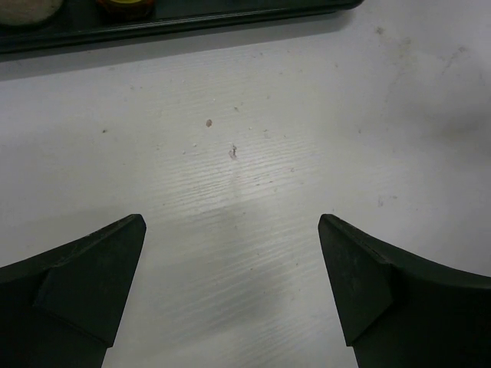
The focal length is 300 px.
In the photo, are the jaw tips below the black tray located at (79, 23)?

Yes

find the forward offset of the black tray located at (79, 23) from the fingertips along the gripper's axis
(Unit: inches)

5.7 inches

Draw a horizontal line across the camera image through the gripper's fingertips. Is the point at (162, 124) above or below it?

Above

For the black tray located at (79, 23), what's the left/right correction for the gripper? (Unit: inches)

Left 4.4 inches

